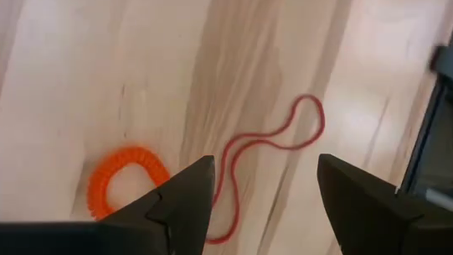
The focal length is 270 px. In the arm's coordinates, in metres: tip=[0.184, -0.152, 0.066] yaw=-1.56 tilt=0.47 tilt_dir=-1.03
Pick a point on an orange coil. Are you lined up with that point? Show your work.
Orange coil: at (131, 154)
Where the gripper would land: (214, 135)
Gap right in the picture ≈ -0.052 m
Gap up in the picture ≈ -0.007 m
Picture right, in the arm's axes = (cos(yaw), sin(yaw)) = (cos(-1.56), sin(-1.56)) = (0.011, -1.000)
Picture up, in the arm's axes = (-sin(yaw), cos(yaw)) = (1.000, 0.011)
Move = gap right · picture right + gap up · picture up = -0.052 · (0.011, -1.000) + (-0.007) · (1.000, 0.011) = (-0.008, 0.052) m
Target = tip + move = (0.184, -0.152) + (-0.008, 0.052) = (0.176, -0.100) m
Length of the move = √((-0.008)² + 0.052²) = 0.053 m
Lined up (within 0.02 m)? 0.053 ≥ 0.02, so no
